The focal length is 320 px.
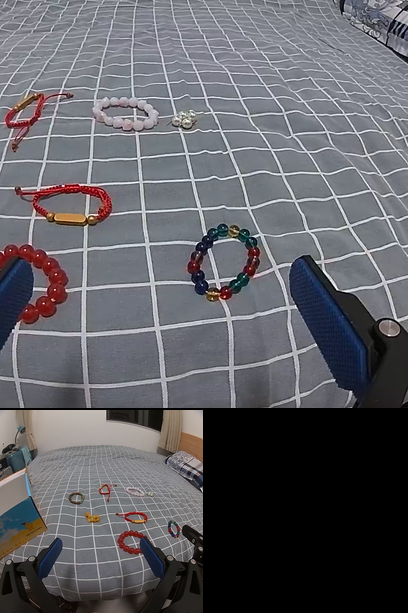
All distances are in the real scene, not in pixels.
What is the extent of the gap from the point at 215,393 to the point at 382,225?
228 millimetres

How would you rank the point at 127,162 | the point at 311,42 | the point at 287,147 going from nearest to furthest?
the point at 127,162 < the point at 287,147 < the point at 311,42

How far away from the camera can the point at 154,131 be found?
1.142 ft

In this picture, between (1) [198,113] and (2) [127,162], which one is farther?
(1) [198,113]

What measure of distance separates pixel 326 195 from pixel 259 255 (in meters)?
0.112

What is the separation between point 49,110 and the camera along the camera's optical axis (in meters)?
0.347

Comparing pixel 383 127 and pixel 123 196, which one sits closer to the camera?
pixel 123 196

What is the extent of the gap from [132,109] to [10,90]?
0.195m

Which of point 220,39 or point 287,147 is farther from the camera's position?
point 220,39

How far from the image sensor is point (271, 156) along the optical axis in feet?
1.123

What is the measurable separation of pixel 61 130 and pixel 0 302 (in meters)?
0.290

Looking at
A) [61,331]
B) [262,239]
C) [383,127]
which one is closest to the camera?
[61,331]

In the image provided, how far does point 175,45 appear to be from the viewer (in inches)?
21.34

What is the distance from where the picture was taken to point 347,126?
40.1cm

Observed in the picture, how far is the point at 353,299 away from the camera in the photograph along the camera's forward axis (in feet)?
0.285

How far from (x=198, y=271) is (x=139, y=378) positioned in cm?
9.1

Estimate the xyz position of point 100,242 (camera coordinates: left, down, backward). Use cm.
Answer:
(8.3, 3.2, -24.6)

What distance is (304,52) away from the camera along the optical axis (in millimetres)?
581

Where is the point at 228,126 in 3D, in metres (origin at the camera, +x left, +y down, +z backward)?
(-0.031, -0.091, -0.370)

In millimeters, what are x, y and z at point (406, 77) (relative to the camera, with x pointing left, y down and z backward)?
(-484, -276, -588)

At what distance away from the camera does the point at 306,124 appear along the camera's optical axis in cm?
39.6

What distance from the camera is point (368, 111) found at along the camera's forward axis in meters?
0.432

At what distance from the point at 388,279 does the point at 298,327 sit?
102 mm
